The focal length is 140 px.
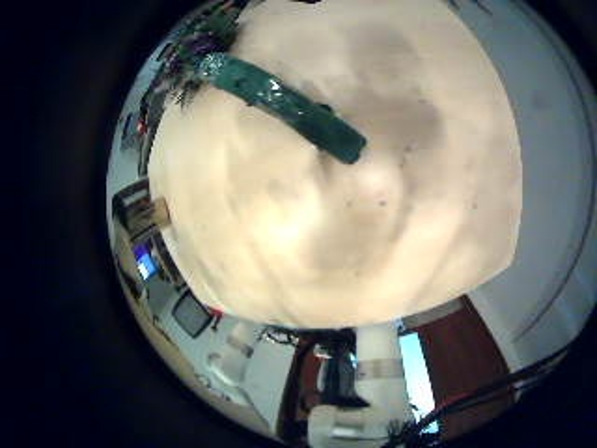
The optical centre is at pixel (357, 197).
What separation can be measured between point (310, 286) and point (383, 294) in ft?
0.394

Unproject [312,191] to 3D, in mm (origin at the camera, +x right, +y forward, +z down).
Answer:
(-55, 161, -7)

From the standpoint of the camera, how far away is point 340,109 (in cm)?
13.7

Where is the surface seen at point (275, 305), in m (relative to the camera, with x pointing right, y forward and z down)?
(-0.181, 0.225, 0.234)

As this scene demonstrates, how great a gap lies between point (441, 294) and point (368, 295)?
136 mm

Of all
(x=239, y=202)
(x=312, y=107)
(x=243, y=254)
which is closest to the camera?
(x=312, y=107)

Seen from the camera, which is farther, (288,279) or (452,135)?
(288,279)

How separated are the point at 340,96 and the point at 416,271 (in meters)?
0.253

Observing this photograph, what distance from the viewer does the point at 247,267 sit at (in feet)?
0.660

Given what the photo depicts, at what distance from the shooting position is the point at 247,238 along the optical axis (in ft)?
0.602

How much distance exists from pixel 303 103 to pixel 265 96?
0.129ft

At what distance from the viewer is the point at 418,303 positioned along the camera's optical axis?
0.205 m

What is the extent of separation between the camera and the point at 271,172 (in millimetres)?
157

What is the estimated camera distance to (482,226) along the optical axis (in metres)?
0.165

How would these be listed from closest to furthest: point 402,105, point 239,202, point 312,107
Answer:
point 312,107 < point 402,105 < point 239,202

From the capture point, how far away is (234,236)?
0.606 ft

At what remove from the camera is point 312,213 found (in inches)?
6.61

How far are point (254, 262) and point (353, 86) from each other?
302 mm

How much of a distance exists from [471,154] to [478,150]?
0.59 inches

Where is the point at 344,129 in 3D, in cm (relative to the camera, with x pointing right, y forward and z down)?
(-1.3, 11.9, -6.1)

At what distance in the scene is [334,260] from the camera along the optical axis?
0.602 ft

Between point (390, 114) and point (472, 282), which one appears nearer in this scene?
point (390, 114)

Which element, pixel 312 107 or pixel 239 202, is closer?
pixel 312 107
